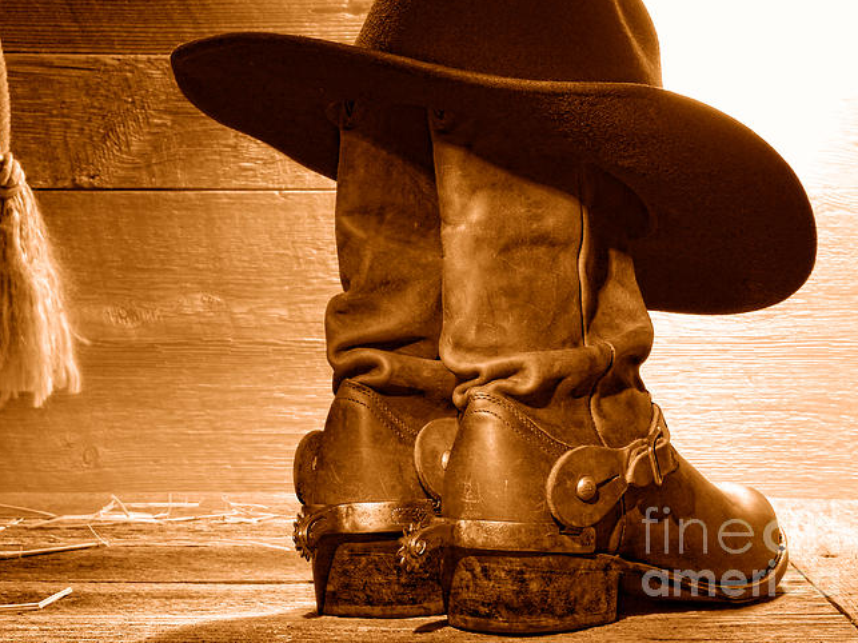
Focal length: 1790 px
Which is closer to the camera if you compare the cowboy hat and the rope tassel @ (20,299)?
The cowboy hat
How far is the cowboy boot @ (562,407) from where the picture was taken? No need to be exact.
1.04 metres
